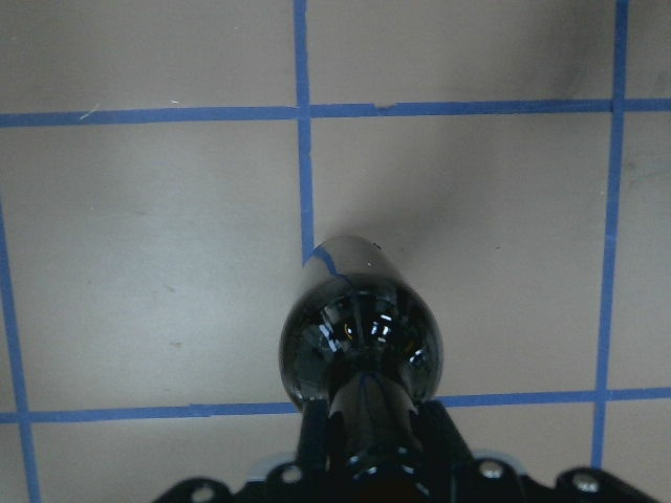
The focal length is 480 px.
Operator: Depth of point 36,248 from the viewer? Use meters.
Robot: 0.379 m
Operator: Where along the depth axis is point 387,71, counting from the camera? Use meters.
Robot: 0.366 m
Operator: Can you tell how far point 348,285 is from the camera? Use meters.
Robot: 0.207 m
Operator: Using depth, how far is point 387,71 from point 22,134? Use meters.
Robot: 0.280 m
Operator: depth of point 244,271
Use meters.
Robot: 0.386 m
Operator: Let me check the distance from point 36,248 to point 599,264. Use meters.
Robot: 0.450 m
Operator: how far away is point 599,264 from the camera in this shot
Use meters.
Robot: 0.394 m
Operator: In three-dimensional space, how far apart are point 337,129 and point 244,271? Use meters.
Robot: 0.133 m
